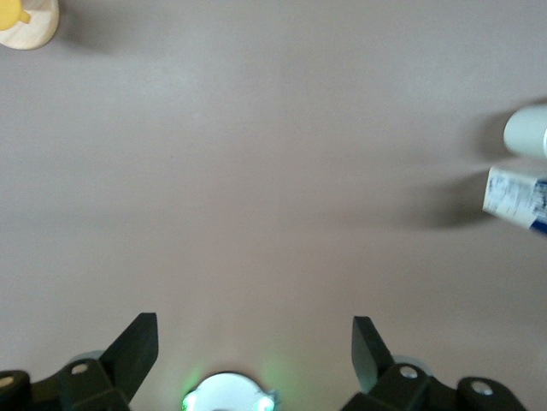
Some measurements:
3D distance between the milk at (x=518, y=195) and the cup at (x=528, y=130) ... 3.8 inches
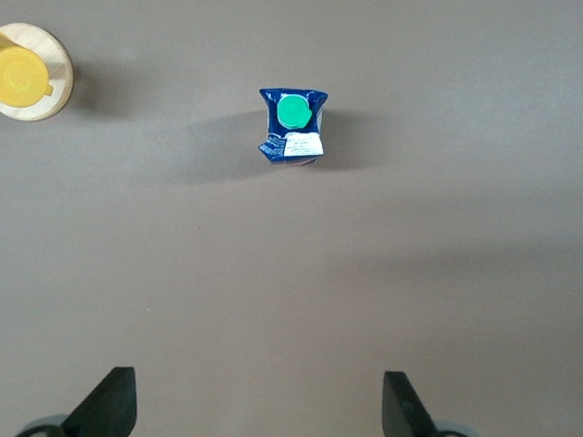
3D distance between the point at (x=311, y=28) and the milk at (x=292, y=125) ... 9.8 inches
